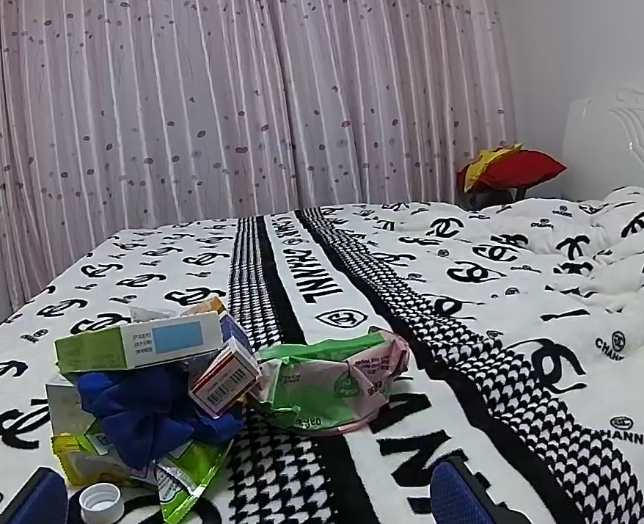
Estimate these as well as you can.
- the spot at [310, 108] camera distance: 2.357 m
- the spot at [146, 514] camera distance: 0.267 m
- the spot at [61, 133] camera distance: 2.148 m
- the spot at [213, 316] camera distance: 0.331 m
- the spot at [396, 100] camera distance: 2.411 m
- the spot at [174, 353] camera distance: 0.298 m
